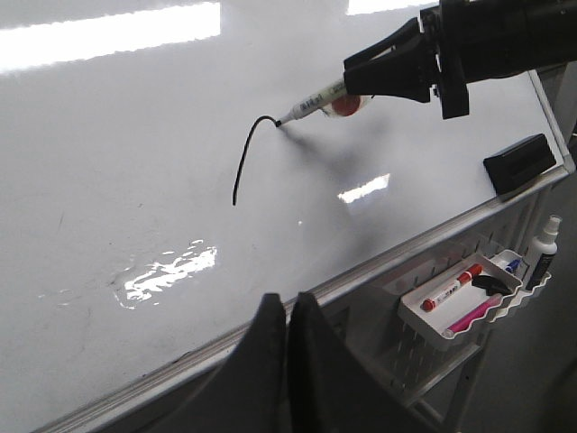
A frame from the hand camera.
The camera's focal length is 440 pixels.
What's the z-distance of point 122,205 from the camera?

About 34.1 centimetres.

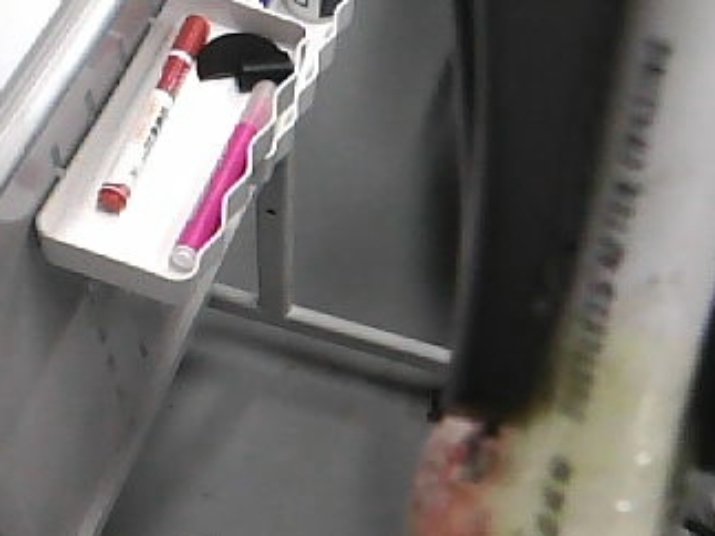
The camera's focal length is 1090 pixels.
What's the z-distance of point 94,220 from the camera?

About 56.7 centimetres.

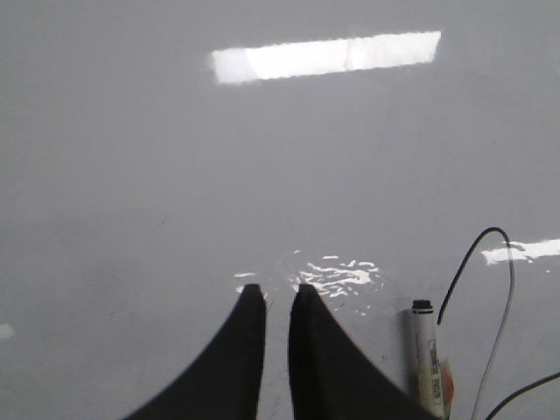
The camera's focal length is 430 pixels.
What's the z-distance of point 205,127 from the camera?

About 32.8 centimetres.

